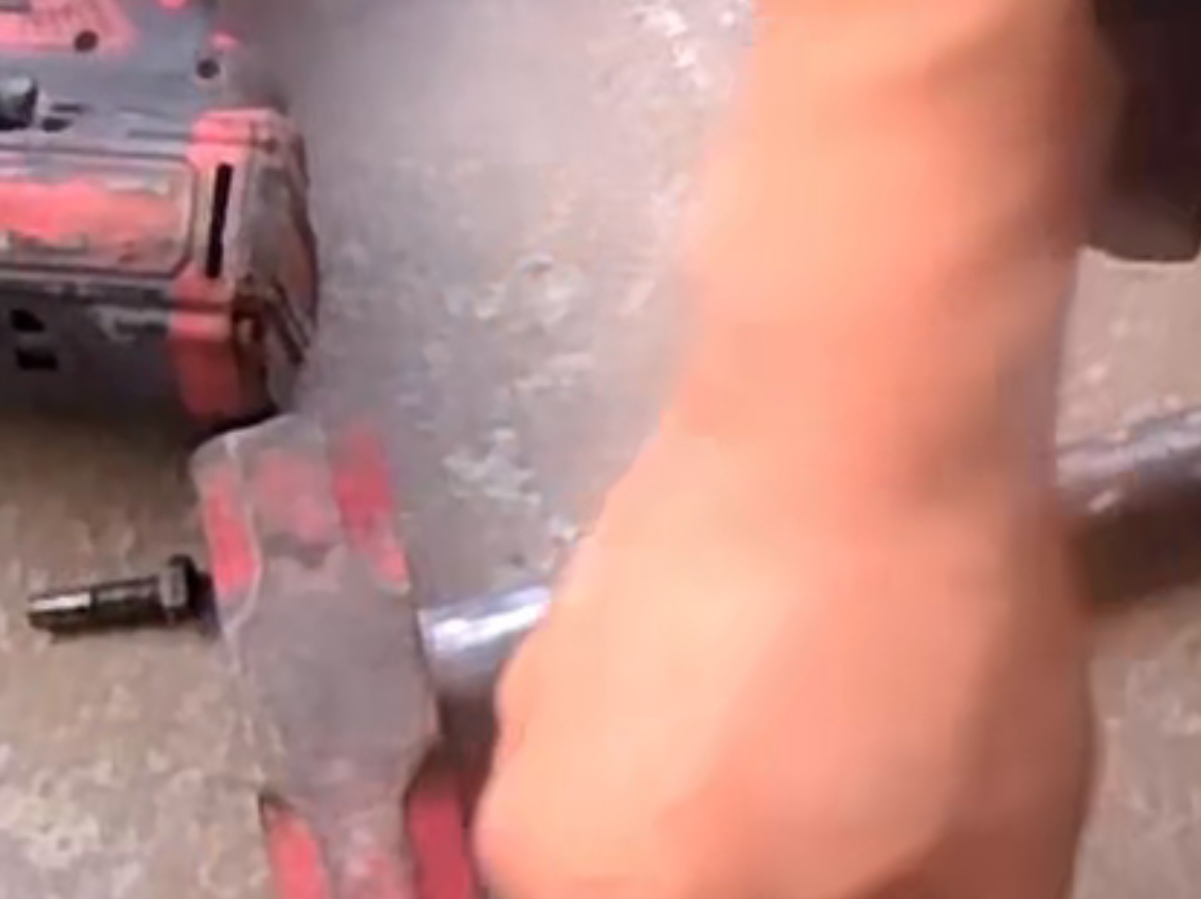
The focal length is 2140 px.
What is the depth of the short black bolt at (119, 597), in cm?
44.9
